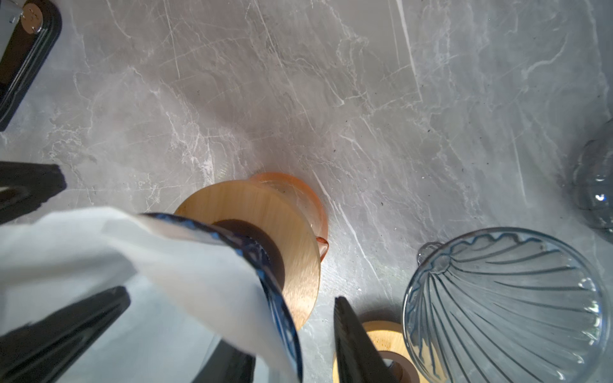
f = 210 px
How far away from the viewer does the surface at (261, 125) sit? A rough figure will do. around 0.22 meters
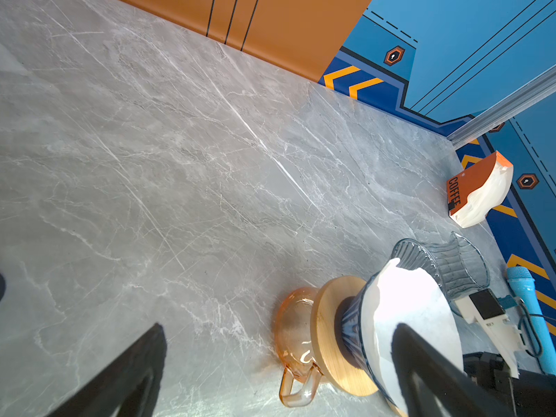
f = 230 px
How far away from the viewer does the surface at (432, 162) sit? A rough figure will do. around 0.67 meters
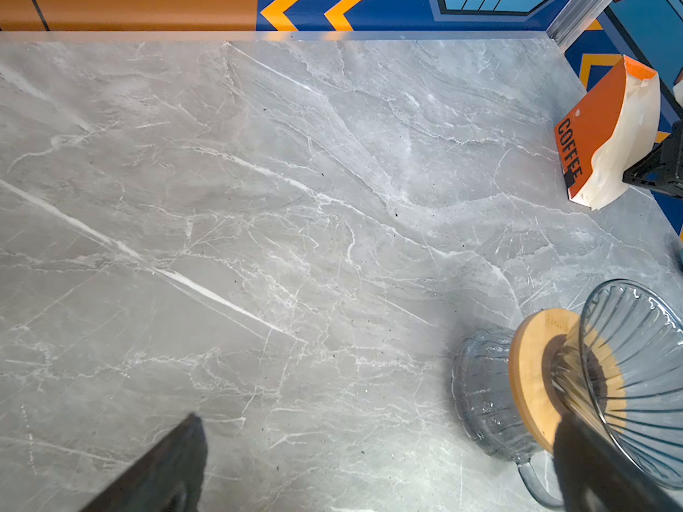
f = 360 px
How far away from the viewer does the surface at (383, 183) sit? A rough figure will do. around 0.40 meters
